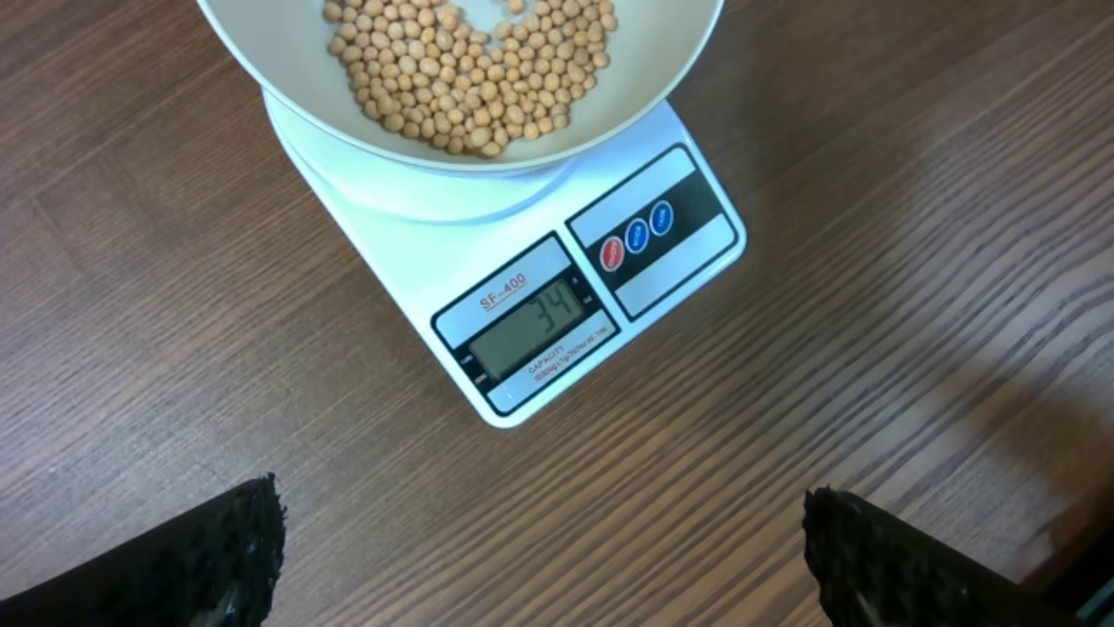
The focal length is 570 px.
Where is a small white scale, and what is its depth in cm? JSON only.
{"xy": [535, 262], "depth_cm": 24.8}
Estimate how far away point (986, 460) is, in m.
0.299
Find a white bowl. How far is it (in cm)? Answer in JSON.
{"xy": [275, 32], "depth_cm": 19.0}
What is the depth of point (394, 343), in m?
0.259
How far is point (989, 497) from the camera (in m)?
0.299
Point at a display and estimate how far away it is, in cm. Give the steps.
Position in the image: (550, 312)
Edges: (482, 363), (574, 294)
Size in the image = √((574 − 482)² + (363 − 294)²) = 115 px
Real size ≈ 5.1 cm
Depth = focal length × real size / size in the image = 570 × 5.1 / 115 = 25.3 cm
